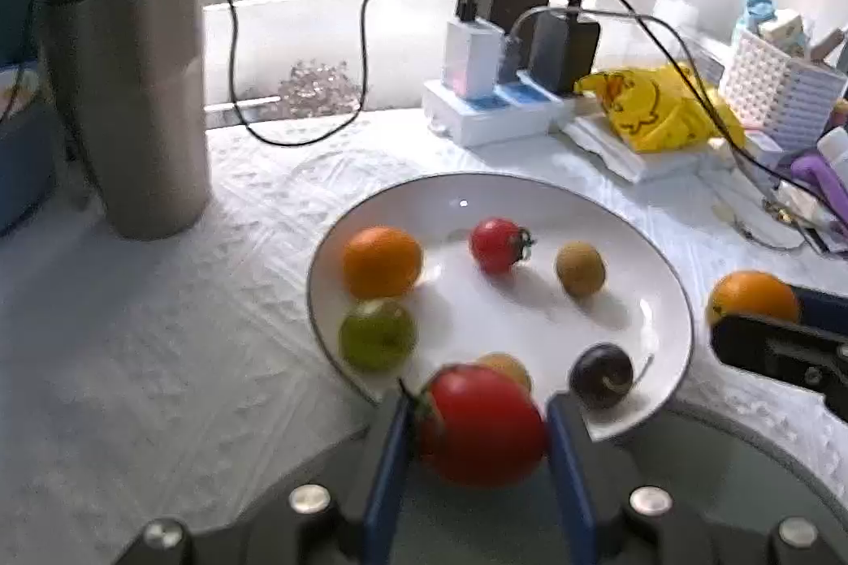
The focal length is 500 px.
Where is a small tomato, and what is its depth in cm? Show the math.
Pixel: (498, 245)
Edges: (476, 262), (521, 225)
Size in pixels = sqrt((521 - 476)**2 + (262 - 225)**2) = 58 px
Real size ~ 2.9 cm
Depth = focal length * real size / size in pixels = 500 * 2.9 / 58 = 25.0 cm
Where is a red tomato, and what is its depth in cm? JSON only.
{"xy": [484, 426], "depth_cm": 10.6}
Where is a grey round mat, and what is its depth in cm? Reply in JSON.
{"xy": [724, 491], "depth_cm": 18.7}
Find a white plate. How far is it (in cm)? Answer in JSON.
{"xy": [667, 280], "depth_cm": 23.9}
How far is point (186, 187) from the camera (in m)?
0.246
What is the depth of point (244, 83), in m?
1.536
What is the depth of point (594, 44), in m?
0.369
